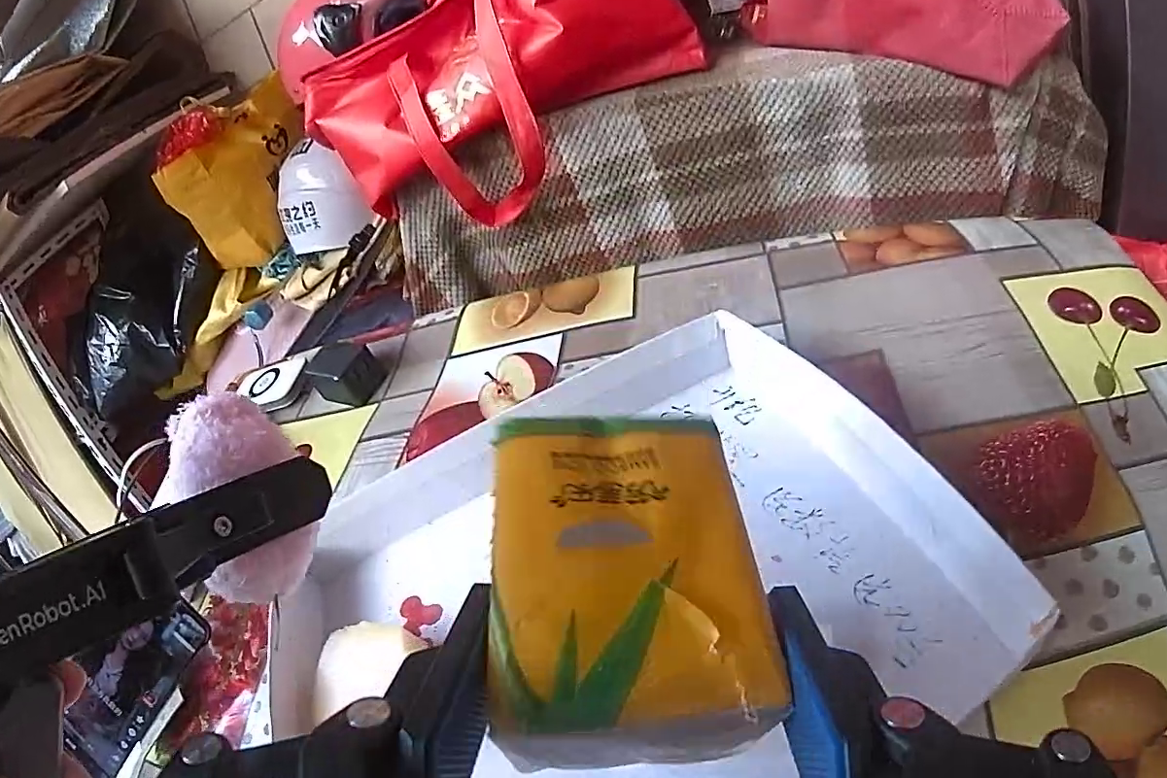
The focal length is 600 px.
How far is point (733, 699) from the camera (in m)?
0.094
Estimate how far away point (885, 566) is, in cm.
24.3
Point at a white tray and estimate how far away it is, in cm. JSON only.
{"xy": [901, 572], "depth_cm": 23.8}
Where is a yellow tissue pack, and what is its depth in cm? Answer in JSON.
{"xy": [631, 633], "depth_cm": 10.0}
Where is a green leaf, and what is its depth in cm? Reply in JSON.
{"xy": [566, 677], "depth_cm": 9.6}
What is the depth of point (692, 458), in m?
0.123
